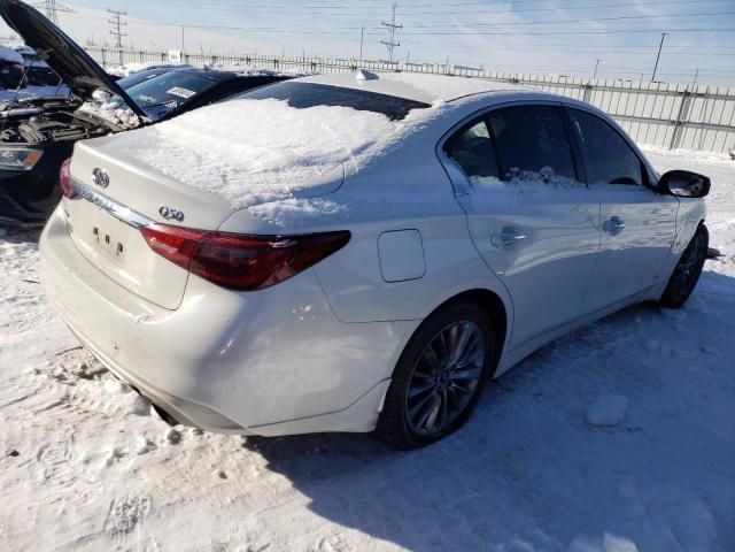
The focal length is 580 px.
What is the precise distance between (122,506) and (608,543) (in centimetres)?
185

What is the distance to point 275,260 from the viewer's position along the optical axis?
1884 millimetres

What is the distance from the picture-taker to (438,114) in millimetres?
2576

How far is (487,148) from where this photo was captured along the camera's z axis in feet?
8.95

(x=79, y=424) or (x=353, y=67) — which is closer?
(x=79, y=424)

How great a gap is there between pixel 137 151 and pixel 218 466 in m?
1.35

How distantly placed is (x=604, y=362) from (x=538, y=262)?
1201mm

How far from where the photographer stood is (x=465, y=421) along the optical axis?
290cm

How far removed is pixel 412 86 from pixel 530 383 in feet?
5.83

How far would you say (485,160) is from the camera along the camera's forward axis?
8.86 ft

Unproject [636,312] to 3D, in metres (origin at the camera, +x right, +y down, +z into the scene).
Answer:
(2.12, 0.29, 4.55)

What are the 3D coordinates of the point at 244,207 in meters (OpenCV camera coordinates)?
(-0.41, -0.23, 1.94)

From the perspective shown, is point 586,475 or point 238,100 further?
point 238,100

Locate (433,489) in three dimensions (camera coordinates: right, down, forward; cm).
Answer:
(28, 90, 243)

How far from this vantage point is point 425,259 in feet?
7.41

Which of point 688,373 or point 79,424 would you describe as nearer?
point 79,424

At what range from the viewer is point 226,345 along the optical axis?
188 centimetres

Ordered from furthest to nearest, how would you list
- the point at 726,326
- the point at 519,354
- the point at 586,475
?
the point at 726,326
the point at 519,354
the point at 586,475

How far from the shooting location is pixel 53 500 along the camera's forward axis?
2.18 metres

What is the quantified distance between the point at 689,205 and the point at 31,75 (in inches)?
634

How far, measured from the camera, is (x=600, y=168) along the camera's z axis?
340 cm

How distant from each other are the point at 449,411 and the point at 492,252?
800mm

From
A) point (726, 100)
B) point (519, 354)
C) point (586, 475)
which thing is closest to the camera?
point (586, 475)
